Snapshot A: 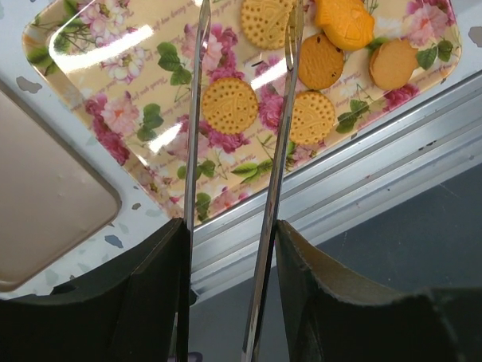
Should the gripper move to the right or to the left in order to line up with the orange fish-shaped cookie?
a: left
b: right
b: right
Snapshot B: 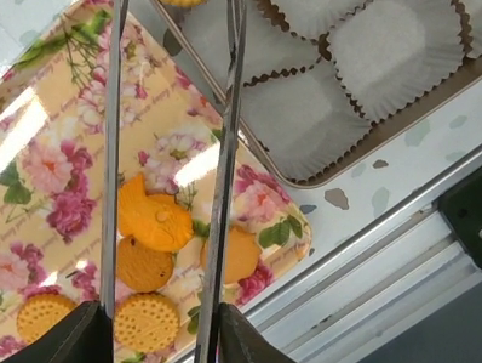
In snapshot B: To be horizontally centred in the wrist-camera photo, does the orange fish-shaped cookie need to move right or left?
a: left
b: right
b: right
